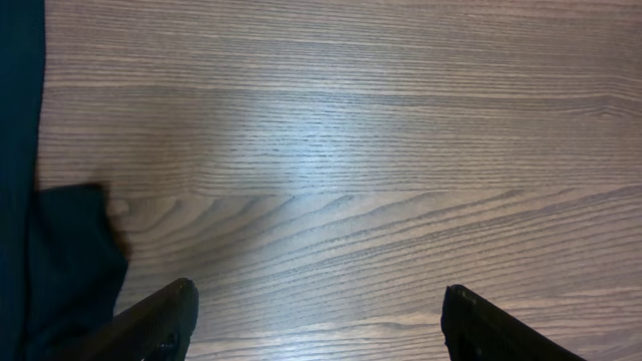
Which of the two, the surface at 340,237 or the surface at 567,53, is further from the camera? the surface at 567,53
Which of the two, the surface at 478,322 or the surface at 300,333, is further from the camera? the surface at 300,333
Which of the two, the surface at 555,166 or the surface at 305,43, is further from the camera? the surface at 555,166
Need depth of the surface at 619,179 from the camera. 375 millimeters
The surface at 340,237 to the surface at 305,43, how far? 174 millimeters
